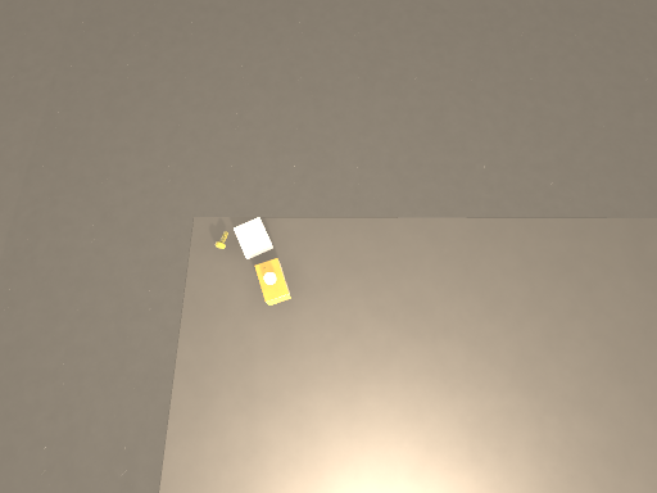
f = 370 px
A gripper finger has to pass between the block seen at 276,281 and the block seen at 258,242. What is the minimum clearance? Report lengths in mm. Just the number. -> 38
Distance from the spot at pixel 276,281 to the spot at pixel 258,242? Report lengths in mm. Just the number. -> 125
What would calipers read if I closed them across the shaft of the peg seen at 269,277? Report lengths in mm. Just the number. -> 27
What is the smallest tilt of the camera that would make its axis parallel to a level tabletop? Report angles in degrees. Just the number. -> 72
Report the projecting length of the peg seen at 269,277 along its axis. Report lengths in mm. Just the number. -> 11
